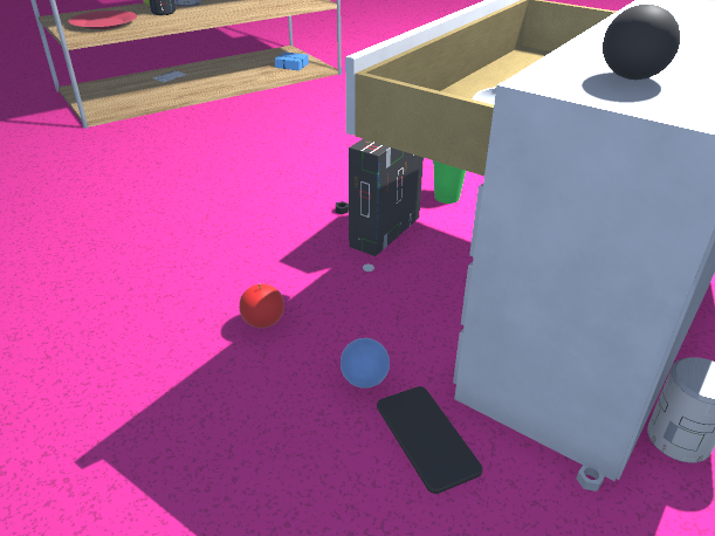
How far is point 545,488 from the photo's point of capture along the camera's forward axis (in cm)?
72.5

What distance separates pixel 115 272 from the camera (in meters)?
1.066

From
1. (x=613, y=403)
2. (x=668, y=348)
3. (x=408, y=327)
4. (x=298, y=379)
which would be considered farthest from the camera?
(x=408, y=327)

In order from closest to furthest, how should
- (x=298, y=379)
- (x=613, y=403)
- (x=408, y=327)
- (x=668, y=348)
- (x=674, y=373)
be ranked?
(x=668, y=348)
(x=613, y=403)
(x=674, y=373)
(x=298, y=379)
(x=408, y=327)

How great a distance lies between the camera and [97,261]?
109.1 centimetres

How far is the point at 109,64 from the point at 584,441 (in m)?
1.816

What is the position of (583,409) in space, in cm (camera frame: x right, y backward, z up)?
(25.6, -70.9, -16.0)

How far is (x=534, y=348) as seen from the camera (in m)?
0.711

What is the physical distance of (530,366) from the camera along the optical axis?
72.7cm

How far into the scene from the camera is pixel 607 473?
733 mm

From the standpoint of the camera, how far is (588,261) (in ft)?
2.023

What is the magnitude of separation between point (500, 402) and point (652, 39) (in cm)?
44.5

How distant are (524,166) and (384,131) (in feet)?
0.585

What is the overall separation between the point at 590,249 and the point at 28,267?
3.020 ft

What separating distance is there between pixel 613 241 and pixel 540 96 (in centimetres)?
15.3

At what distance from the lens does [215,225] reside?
46.83 inches

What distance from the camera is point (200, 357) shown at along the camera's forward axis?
0.898 meters

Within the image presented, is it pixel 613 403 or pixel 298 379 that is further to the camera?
pixel 298 379

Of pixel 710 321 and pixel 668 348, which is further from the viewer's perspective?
pixel 710 321

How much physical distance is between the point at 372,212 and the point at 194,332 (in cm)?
35.1

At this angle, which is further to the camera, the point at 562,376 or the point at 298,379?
the point at 298,379

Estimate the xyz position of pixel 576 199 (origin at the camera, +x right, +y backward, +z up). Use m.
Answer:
(0.208, -0.593, 0.065)

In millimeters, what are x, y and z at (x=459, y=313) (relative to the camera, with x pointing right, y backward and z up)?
(160, -981, -71)
